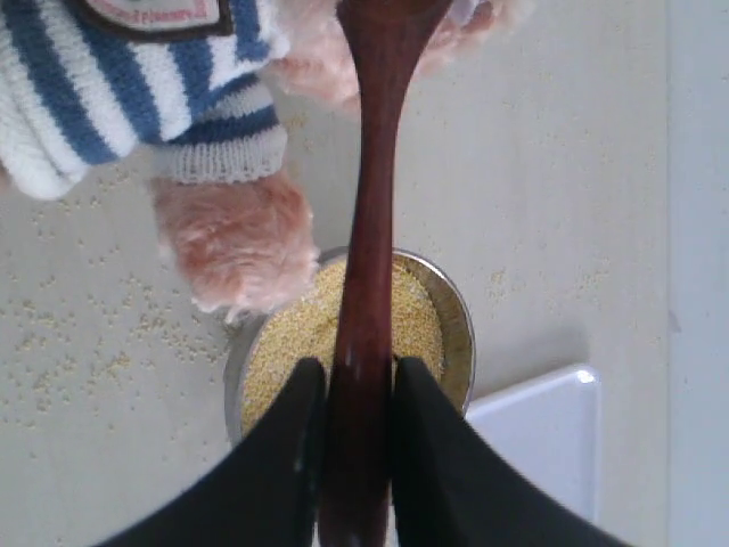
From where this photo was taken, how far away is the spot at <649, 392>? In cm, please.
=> 54.3 centimeters
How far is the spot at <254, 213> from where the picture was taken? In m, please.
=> 0.172 meters
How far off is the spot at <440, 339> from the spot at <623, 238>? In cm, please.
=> 25.7 centimeters
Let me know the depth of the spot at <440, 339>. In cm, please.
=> 32.1 centimeters
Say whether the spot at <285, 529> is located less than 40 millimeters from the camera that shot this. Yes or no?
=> no
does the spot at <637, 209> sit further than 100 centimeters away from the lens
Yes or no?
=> no
